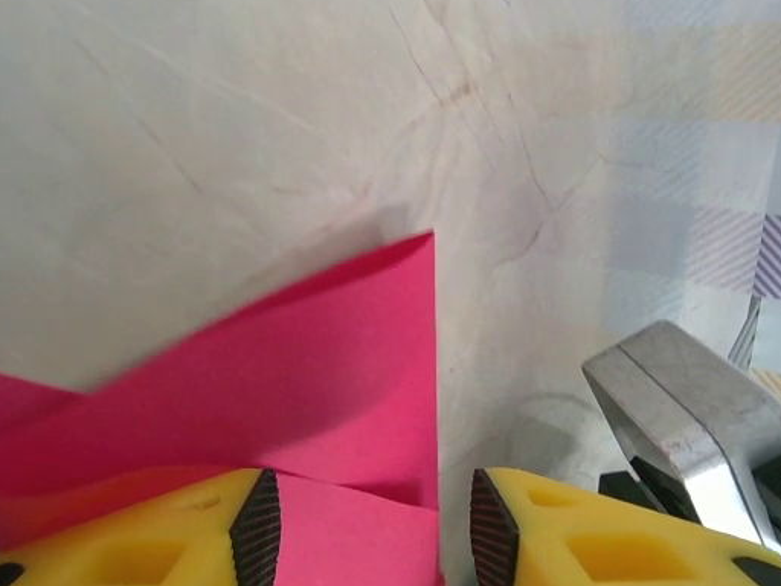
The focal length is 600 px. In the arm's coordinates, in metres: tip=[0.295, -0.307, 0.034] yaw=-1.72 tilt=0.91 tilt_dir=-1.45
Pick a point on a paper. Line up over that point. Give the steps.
Paper: at (310, 385)
Spot straight below the gripper: (310, 468)
Error right in the image ≈ 0.001 m
Error up in the image ≈ 0.015 m
Image right, in the arm's axes = (cos(yaw), sin(yaw)) = (cos(-1.72), sin(-1.72)) = (-0.149, -0.989)
Image up, in the arm's axes = (-sin(yaw), cos(yaw)) = (0.989, -0.149)
Move = error right · image right + error up · image up = 0.001 · (-0.149, -0.989) + 0.015 · (0.989, -0.149) = (0.015, -0.003) m
Target = tip + move = (0.295, -0.307) + (0.015, -0.003) = (0.310, -0.310) m
Distance to move = √(0.015² + (-0.003)²) = 0.015 m
Lined up before the move (within 0.02 m)? 0.015 < 0.02, so yes
